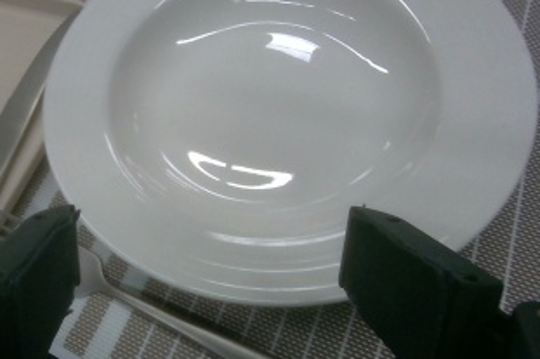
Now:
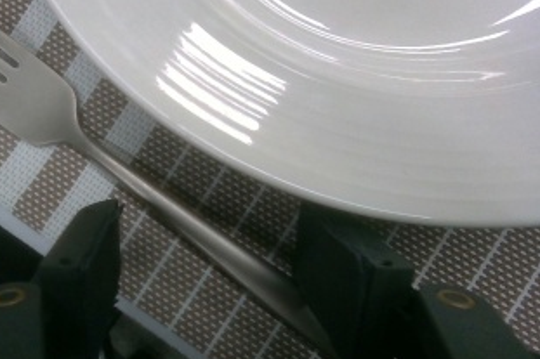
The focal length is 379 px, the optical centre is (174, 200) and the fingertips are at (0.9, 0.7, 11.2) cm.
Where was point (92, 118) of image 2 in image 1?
[111, 273]
